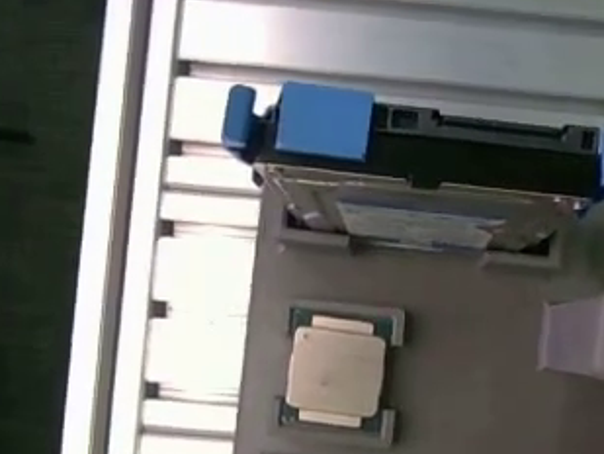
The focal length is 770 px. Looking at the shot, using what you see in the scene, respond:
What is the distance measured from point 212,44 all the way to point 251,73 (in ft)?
0.08

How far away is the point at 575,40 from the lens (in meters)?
0.38

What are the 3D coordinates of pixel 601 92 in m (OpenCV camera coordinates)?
(0.150, -0.068, 0.378)

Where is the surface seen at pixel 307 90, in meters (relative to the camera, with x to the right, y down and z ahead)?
(0.002, -0.039, 0.230)

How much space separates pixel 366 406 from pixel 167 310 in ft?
0.38

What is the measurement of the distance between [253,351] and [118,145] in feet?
0.40

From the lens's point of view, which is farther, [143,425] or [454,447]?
[143,425]

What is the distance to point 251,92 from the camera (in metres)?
0.23

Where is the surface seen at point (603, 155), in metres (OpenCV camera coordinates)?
(0.086, -0.021, 0.214)

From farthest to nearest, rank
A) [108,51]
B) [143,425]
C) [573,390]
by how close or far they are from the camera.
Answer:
1. [108,51]
2. [143,425]
3. [573,390]

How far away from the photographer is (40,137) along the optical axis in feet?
4.37

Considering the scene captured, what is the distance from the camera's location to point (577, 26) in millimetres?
385

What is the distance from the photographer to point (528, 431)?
351mm

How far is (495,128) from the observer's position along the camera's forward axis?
227 mm

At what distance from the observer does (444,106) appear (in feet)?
1.27

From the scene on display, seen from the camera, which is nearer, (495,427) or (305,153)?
(305,153)

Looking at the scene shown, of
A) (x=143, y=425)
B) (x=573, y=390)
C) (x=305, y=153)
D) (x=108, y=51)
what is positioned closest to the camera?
(x=305, y=153)

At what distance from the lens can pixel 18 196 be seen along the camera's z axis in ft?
4.34

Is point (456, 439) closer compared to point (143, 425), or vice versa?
point (456, 439)

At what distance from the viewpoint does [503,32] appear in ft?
1.28

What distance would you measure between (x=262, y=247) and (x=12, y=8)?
1.15 metres

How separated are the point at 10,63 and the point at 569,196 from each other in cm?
128.8
